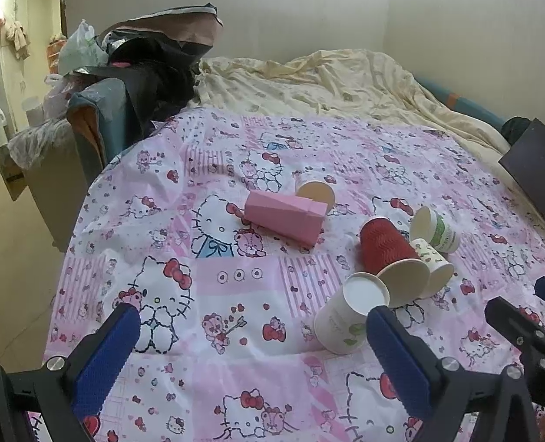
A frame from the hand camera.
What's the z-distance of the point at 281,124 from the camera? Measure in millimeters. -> 802 mm
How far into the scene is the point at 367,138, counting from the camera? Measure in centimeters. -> 74.5 cm
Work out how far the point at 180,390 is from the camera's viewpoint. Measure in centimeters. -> 20.7 cm
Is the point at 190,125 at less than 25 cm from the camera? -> no
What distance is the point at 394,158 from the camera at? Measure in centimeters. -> 65.8 cm
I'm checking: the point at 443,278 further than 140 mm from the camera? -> yes
